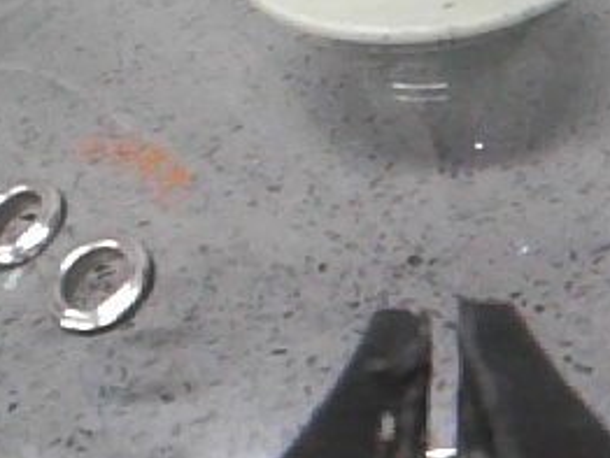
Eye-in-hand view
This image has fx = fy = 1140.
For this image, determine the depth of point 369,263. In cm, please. 19.9 cm.
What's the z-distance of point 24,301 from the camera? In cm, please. 20.7 cm.
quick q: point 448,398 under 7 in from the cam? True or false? True.
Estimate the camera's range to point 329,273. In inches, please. 7.8 in.
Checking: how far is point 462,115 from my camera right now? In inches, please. 9.0 in.
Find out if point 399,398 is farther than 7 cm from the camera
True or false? True.
